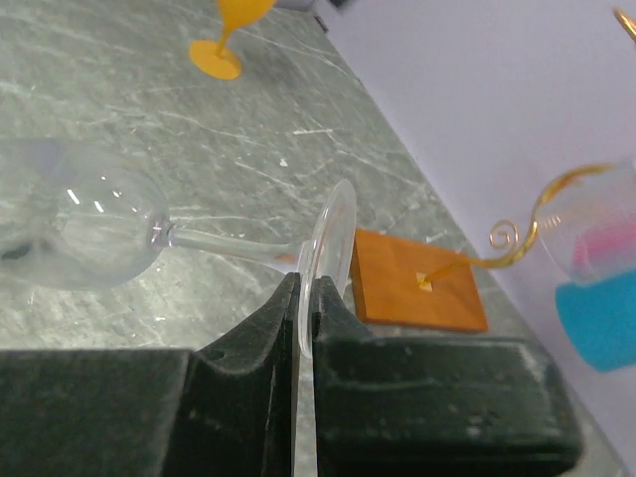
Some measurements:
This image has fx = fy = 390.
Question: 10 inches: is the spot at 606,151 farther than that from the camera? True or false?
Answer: True.

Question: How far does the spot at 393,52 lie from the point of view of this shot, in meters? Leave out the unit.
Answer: 0.696

